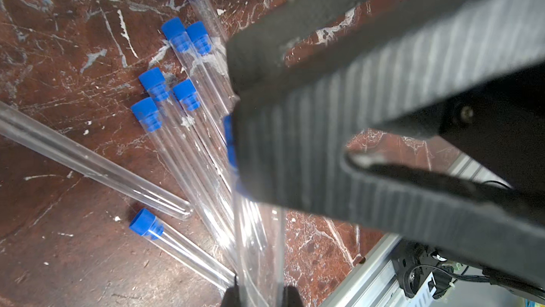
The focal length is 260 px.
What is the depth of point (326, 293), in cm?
28.1
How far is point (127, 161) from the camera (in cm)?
18.4
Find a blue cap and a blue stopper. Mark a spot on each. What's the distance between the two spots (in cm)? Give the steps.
Blue cap: pixel (146, 225), depth ≈ 17.8 cm
Blue stopper: pixel (186, 94), depth ≈ 19.4 cm
Offset in the image plane ≈ 9.1 cm
Depth offset = 19.4 - 17.8 = 1.6 cm
Distance = √(offset in the image plane² + depth offset²) = √(9.1² + 1.6²) = 9.2 cm
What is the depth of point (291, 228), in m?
0.257
